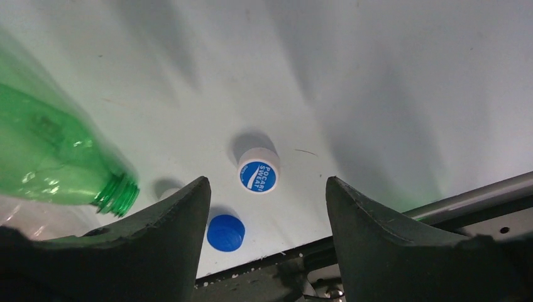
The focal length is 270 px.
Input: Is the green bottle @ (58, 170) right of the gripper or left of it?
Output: That's left.
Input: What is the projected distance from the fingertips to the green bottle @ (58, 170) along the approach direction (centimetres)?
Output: About 2.3 centimetres, forward only.
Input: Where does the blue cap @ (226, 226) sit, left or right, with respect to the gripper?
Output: Left.
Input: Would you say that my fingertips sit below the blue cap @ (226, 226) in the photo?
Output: No.
